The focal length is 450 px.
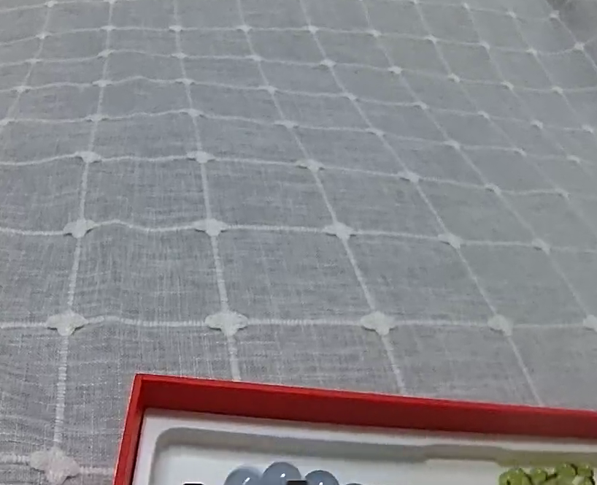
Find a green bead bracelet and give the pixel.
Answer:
[547,475]

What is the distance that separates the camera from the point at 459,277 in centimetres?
29.4

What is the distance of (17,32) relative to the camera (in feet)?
1.67

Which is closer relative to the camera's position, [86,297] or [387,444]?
[387,444]

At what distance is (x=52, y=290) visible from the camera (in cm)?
23.1

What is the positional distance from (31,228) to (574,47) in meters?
0.66

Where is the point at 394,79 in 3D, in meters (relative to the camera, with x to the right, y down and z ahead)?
(0.098, -0.168, 0.522)

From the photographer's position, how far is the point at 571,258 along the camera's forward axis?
1.104ft

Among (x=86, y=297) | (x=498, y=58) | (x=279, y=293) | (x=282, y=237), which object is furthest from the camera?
(x=498, y=58)

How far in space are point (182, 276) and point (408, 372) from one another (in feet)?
0.38

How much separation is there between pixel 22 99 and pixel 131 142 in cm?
13.3

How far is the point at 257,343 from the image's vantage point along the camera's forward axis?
8.93 inches

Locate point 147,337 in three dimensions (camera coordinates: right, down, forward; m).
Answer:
(-0.064, 0.039, 0.218)

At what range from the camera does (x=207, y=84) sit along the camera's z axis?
0.44 meters

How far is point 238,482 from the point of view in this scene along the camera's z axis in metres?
0.14

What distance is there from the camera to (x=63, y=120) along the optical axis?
362 millimetres

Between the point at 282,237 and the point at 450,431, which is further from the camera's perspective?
the point at 282,237

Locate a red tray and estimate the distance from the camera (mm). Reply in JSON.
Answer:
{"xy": [325, 394], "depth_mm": 148}

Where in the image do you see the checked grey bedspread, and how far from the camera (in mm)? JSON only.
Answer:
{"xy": [179, 190], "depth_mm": 307}

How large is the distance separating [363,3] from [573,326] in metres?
0.47
